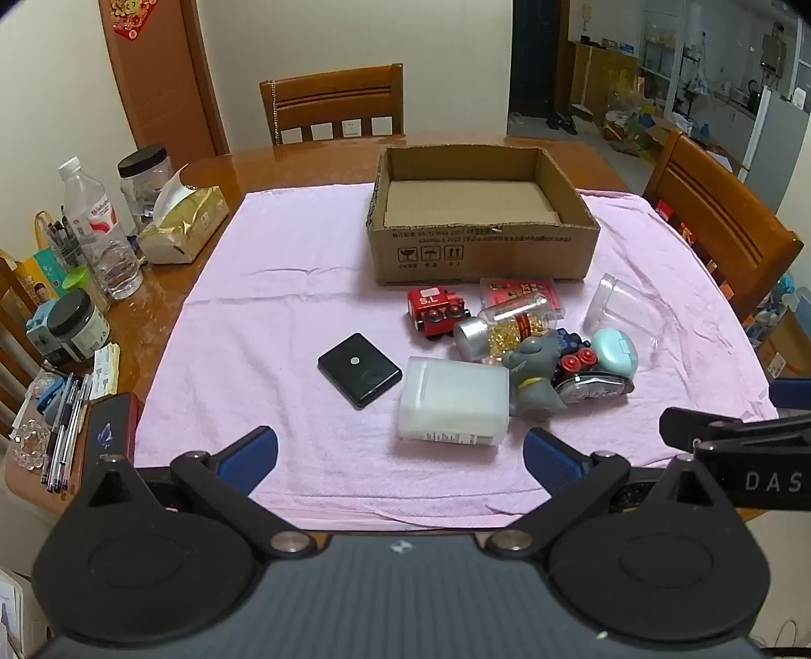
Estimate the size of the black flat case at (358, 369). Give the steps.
Physical size ≈ 5.4 cm
Edges: (337, 390), (379, 350)
Apparent size = √((379 - 337)² + (390 - 350)²) = 58 px
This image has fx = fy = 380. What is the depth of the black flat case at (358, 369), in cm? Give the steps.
Distance from the camera = focal length · physical size / apparent size = 380 · 5.4 / 58 = 35.4 cm
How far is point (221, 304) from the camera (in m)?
0.414
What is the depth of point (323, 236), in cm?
48.6
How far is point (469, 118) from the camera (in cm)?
197.3
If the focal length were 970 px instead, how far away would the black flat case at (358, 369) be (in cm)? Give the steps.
Distance from the camera = focal length · physical size / apparent size = 970 · 5.4 / 58 = 90.3 cm
